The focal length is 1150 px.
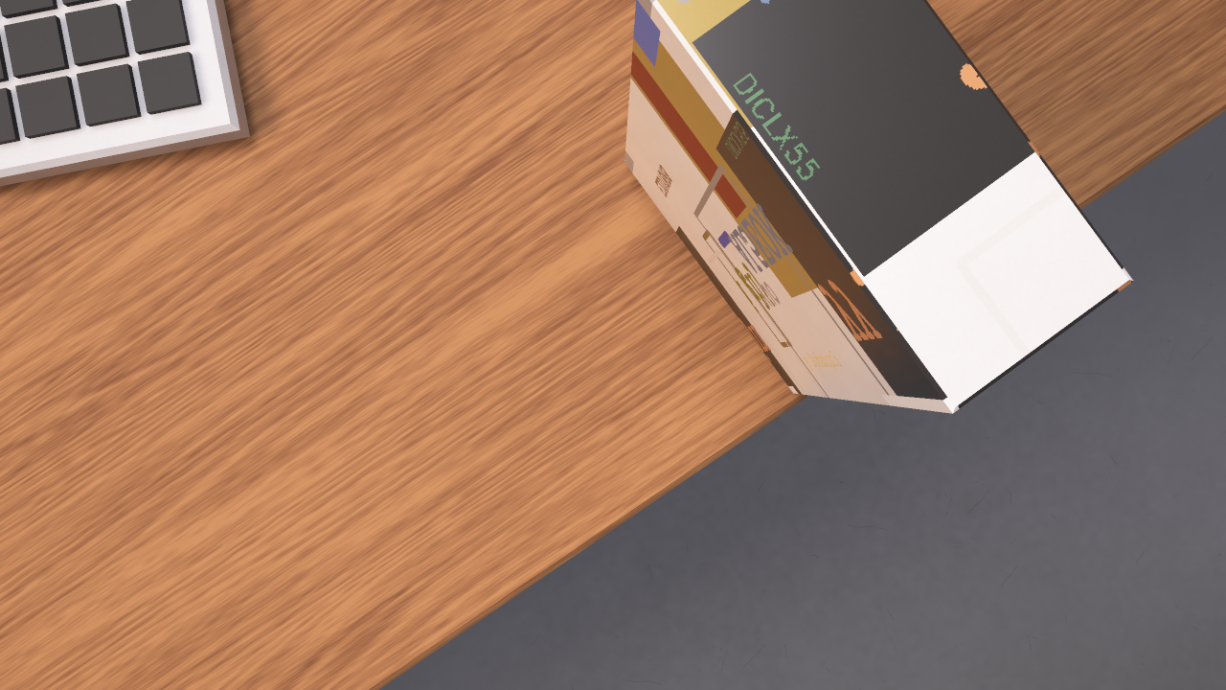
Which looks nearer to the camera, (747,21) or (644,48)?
(747,21)

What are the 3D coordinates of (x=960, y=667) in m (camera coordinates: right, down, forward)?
(0.356, 0.331, 1.178)

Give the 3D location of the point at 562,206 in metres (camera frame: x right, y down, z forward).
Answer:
(-0.016, -0.044, 0.368)

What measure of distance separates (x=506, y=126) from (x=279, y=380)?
109 mm

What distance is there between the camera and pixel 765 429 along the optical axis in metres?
1.182

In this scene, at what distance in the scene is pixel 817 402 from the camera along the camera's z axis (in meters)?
1.183

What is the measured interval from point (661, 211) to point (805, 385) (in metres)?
0.076

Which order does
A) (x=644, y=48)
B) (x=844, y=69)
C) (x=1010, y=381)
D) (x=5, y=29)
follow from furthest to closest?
(x=1010, y=381)
(x=5, y=29)
(x=644, y=48)
(x=844, y=69)

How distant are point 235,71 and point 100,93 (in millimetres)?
41

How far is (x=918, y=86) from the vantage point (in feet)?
0.643

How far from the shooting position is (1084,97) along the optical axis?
36.9 centimetres

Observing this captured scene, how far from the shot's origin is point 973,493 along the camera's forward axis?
1.182 m

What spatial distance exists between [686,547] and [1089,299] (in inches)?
39.67

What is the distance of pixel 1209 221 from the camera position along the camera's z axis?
3.899 feet

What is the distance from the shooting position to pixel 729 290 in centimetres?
34.4

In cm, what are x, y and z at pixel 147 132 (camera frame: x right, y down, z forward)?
(-14.4, -6.6, 35.4)

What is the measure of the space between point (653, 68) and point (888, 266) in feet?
0.223

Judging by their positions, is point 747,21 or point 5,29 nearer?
point 747,21

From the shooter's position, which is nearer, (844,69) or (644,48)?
(844,69)

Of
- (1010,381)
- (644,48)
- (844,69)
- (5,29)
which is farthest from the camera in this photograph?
(1010,381)

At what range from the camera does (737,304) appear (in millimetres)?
347

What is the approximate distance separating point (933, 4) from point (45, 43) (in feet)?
0.914

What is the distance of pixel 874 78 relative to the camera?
19.6cm
